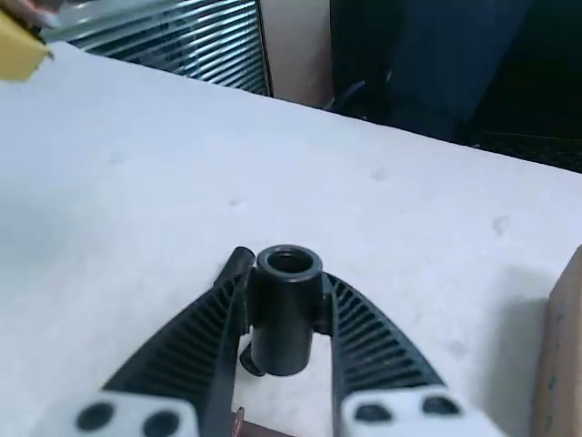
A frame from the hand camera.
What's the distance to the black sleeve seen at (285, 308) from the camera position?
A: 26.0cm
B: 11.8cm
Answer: B
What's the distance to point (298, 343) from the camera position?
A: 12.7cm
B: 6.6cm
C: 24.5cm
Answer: A
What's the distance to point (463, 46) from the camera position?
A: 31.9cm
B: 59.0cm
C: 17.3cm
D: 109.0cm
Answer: B
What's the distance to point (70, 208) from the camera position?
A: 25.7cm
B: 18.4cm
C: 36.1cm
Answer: C
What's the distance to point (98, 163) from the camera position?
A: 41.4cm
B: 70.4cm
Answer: A
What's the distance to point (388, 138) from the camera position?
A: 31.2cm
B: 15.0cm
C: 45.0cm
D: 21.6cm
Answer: C
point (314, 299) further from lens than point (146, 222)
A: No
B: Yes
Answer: A
